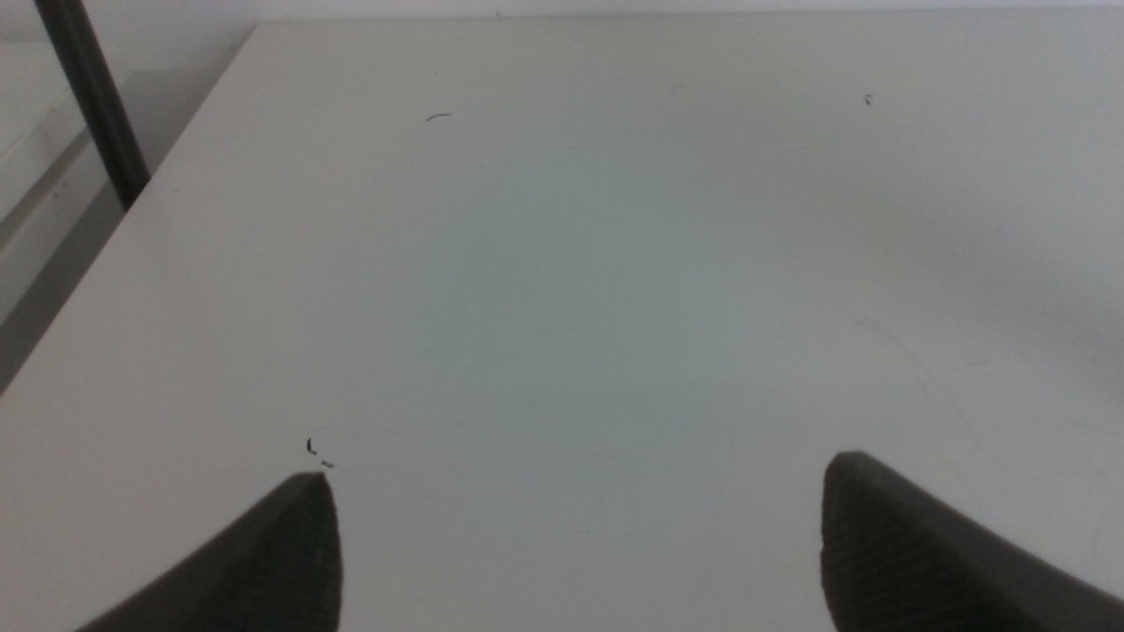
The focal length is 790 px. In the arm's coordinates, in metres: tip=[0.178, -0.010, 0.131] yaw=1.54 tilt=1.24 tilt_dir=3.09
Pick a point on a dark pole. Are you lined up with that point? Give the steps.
Dark pole: at (97, 97)
Going straight down, the gripper lands: below the picture
Gap right in the picture: about -0.223 m
Gap up in the picture: about 0.295 m
Picture right, in the arm's axes = (cos(yaw), sin(yaw)) = (cos(1.54), sin(1.54)) = (0.031, 1.000)
Picture up, in the arm's axes = (-sin(yaw), cos(yaw)) = (-1.000, 0.031)
Move = gap right * picture right + gap up * picture up = -0.223 * (0.031, 1.000) + 0.295 * (-1.000, 0.031) = (-0.302, -0.214) m
New position = tip + move = (0.178, -0.010) + (-0.302, -0.214) = (-0.124, -0.224) m
Length of the move = sqrt((-0.302)^2 + (-0.214)^2) = 0.370 m
Lined up (within 0.02 m)? 0.370 >= 0.02, so no
